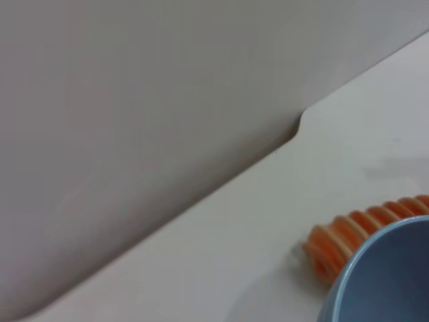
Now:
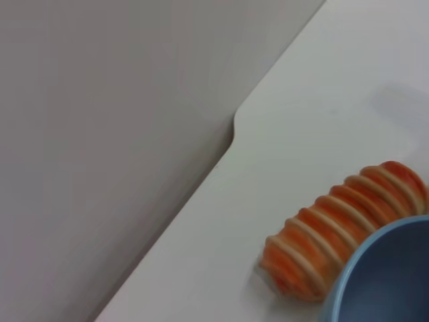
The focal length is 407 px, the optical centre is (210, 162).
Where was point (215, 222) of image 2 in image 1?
[264, 200]
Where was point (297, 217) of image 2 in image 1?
[348, 216]
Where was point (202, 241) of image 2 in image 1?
[248, 212]
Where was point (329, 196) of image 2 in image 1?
[383, 207]
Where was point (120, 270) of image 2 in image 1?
[164, 214]
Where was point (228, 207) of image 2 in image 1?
[278, 191]
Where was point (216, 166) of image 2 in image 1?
[275, 153]
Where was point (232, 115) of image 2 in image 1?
[299, 113]
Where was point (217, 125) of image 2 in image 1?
[284, 117]
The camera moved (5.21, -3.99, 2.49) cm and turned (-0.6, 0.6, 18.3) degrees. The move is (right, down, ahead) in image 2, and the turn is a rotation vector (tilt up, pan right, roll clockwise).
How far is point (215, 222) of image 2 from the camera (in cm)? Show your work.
Same point in image 1: (264, 200)
Lens distortion: small
Corrected for the turn = (264, 200) rotated by (0.6, -0.6, -18.3) degrees = (268, 178)
Disparity in x = 268 − 215 = 53 px
Pixels from centre = 268 − 210 = 58 px
Depth = (focal length × move right − pixels from centre × move ahead) / disparity = (407 × 5.21 − 58 × 2.49) / 53 = (2120.47 − 144.42) / 53 = 1976.05 / 53 = 37.3 cm
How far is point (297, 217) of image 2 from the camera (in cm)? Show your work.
Same point in image 1: (348, 216)
Lens distortion: small
Corrected for the turn = (348, 216) rotated by (0.6, -0.6, -18.3) degrees = (352, 166)
Disparity in x = 352 − 297 = 55 px
Pixels from centre = 352 − 210 = 142 px
Depth = (focal length × move right − pixels from centre × move ahead) / disparity = (407 × 5.21 − 142 × 2.49) / 55 = (2120.47 − 353.58) / 55 = 1766.89 / 55 = 32.1 cm
